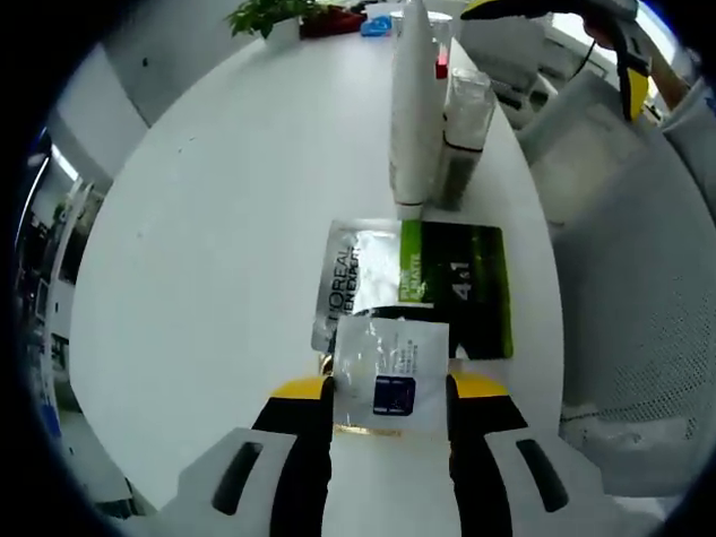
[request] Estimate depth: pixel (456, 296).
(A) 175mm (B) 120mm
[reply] A
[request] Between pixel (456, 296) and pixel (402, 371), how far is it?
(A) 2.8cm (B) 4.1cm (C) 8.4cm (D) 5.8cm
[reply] C
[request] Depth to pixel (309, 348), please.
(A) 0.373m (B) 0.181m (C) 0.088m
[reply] B
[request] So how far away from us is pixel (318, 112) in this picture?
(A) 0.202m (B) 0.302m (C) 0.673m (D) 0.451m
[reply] B
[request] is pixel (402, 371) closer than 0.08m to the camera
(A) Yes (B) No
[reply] B
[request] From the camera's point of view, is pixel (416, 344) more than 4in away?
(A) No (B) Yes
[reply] B
